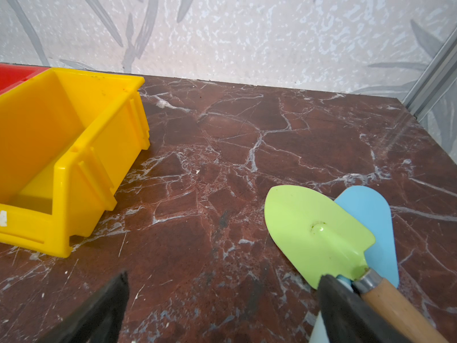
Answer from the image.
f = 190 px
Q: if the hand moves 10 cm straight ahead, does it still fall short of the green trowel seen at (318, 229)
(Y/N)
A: N
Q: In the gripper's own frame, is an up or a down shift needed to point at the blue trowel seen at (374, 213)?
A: Move down.
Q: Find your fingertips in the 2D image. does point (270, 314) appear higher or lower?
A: Point (270, 314) is lower in the 2D image.
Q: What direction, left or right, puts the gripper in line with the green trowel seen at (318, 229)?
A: I'm going with right.
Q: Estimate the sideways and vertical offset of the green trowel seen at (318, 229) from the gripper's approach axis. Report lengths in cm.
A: Move 9 cm right and 3 cm down.
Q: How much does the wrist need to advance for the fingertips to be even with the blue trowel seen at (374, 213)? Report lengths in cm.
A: 8 cm or so.
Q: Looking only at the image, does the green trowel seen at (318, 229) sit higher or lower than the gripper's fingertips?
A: The green trowel seen at (318, 229) is higher in the image.
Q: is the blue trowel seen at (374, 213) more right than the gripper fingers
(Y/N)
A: Y
